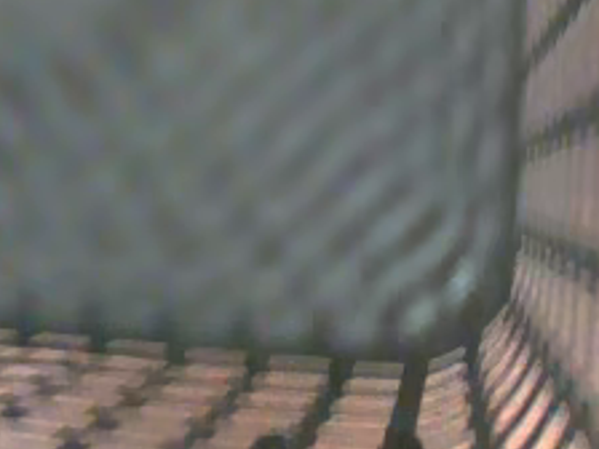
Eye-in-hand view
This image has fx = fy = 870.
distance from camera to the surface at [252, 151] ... 0.41 metres
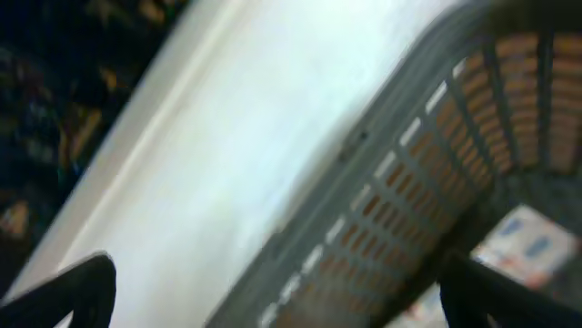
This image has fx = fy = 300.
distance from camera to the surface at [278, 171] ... 0.39 metres
